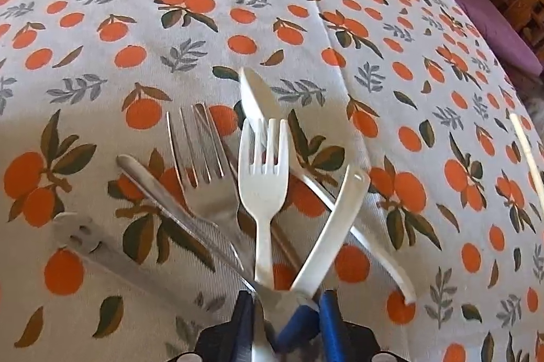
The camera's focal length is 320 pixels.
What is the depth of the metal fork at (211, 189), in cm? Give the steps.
Physical span ≈ 2.6 cm
Opposite edges: (184, 198), (234, 183)
Span in the image = √((234 - 184)² + (198 - 183)²) = 52 px
Depth = focal length · physical span / span in the image = 320 · 2.6 / 52 = 16.0 cm
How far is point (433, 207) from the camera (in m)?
0.197
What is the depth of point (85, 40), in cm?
16.2
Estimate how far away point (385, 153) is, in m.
0.200
